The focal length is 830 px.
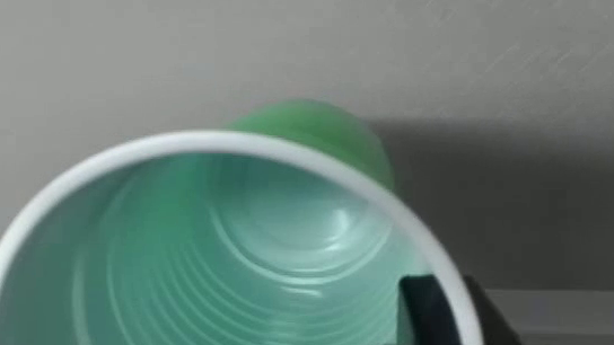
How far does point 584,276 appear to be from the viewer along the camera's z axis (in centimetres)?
32.6

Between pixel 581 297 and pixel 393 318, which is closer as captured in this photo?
pixel 393 318

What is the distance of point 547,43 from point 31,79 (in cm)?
19.4

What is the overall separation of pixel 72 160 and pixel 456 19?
6.24 inches

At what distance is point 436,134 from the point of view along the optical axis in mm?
314

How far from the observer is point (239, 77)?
31.5 centimetres

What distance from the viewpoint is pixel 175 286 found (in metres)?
0.212

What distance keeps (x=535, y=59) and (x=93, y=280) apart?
0.186 m

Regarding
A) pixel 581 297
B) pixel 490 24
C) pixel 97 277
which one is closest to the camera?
pixel 97 277

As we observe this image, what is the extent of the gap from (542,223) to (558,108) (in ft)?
0.149

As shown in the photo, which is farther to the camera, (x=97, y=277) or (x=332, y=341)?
(x=332, y=341)

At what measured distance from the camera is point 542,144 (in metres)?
0.310

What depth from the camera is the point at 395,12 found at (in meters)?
0.301

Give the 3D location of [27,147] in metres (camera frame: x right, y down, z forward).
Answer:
(-0.112, -0.010, 0.334)

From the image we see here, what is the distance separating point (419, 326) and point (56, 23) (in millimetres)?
222

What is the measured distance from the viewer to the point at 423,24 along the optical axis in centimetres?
30.1

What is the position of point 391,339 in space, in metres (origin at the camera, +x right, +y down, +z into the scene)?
(0.022, 0.043, 0.211)

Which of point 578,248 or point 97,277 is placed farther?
point 578,248

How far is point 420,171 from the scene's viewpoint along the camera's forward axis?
12.56 inches

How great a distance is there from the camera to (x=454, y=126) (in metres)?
0.312

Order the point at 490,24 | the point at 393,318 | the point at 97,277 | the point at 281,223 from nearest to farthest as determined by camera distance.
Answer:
the point at 97,277
the point at 393,318
the point at 281,223
the point at 490,24

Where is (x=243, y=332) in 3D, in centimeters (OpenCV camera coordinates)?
(-1.7, 4.3, 21.9)

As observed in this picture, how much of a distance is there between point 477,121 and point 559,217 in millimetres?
50
